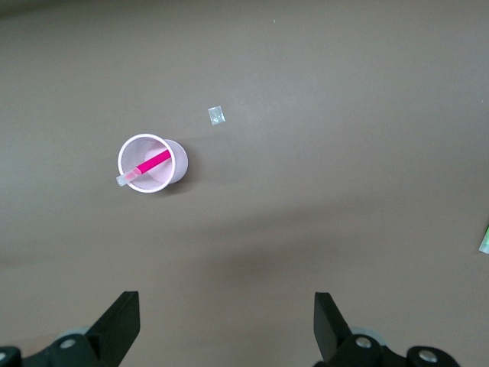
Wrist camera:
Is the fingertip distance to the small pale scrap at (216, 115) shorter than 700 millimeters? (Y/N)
Y
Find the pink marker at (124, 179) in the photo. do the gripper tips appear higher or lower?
Lower.
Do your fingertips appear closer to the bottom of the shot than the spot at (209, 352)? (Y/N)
N.
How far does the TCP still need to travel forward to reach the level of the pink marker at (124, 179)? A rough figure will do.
Roughly 29 centimeters.
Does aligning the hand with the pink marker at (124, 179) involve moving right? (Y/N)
N
